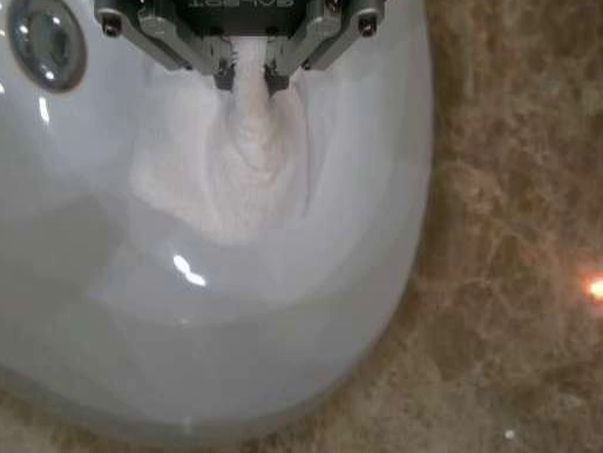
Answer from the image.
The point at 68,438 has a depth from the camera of 0.238 metres.
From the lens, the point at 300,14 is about 0.129 metres away.
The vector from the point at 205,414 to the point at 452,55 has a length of 0.202 metres.
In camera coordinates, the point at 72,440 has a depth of 0.238 metres.
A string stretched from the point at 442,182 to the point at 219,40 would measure 0.098 metres.
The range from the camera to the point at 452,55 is 0.121 metres.
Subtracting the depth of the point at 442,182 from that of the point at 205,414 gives 0.095 metres.
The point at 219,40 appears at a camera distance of 0.154 metres.
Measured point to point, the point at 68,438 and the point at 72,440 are 0.003 metres apart.
